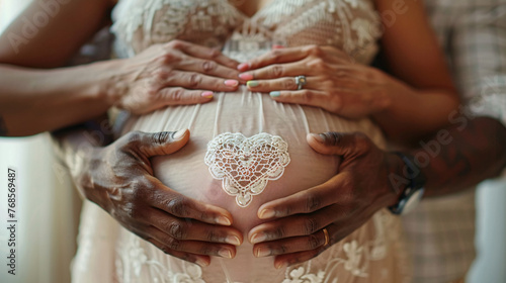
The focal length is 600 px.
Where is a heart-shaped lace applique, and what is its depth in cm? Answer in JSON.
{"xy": [246, 163], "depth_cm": 55.5}
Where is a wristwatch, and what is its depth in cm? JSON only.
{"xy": [410, 188], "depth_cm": 64.9}
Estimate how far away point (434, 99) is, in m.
0.730
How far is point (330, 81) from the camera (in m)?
0.632
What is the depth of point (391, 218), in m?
0.684
